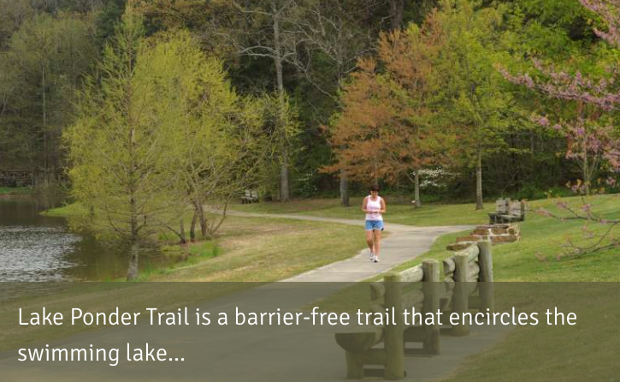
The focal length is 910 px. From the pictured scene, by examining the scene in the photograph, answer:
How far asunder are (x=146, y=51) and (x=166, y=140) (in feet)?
39.0

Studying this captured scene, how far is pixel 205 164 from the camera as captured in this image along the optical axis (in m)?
42.4

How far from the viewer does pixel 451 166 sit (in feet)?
178

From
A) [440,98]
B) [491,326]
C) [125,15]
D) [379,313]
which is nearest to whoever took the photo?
[379,313]

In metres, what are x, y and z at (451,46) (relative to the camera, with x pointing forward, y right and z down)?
(47.62, 7.44, -7.56)

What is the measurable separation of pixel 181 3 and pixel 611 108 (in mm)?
53691

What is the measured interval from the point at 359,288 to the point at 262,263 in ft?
33.6

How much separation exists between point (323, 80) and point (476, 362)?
55.1 metres

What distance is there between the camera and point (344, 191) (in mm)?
58125

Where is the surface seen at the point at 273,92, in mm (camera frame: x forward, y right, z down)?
(59500, -2409, -6415)

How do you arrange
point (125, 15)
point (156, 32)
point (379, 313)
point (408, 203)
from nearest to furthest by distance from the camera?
1. point (379, 313)
2. point (125, 15)
3. point (408, 203)
4. point (156, 32)

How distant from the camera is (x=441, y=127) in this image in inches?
1868

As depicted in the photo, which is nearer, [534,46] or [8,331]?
[8,331]

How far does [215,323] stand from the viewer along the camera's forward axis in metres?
16.5

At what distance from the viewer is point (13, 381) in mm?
12195

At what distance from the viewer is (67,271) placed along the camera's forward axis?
34031 millimetres

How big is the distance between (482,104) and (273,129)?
836 inches

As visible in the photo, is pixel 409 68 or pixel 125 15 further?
pixel 409 68

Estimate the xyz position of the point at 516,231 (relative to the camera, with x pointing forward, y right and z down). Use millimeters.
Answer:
(27891, 6329, 1247)

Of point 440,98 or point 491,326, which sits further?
point 440,98

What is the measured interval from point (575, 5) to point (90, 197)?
1864 cm

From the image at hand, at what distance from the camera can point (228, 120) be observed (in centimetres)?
4575

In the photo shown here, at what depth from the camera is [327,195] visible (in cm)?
6956
